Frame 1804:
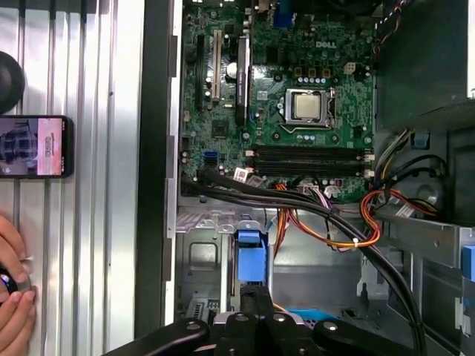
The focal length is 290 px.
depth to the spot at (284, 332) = 4.0 in
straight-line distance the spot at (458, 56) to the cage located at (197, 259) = 13.5 in
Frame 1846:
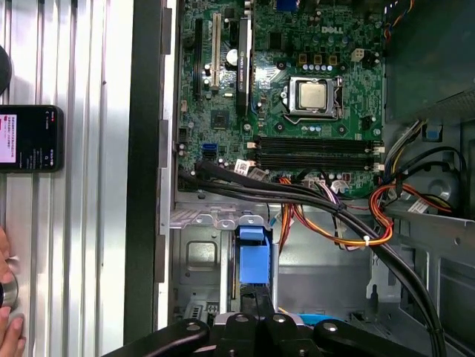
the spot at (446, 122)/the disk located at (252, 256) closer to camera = the disk located at (252, 256)
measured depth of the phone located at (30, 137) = 13.5 in
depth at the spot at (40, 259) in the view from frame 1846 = 14.0 in
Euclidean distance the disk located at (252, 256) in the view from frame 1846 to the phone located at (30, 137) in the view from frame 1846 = 12.1 in
